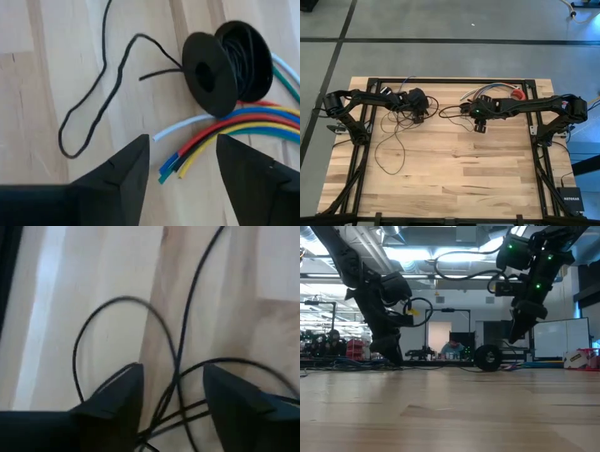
- How far does the hand need to go straight ahead to be even with the black spool located at <228, 64>? Measure in millimetres.
- 44 millimetres.
- Lateral offset, tool tip to the black spool located at <228, 64>? Measure in millimetres.
- Right: 33 millimetres.
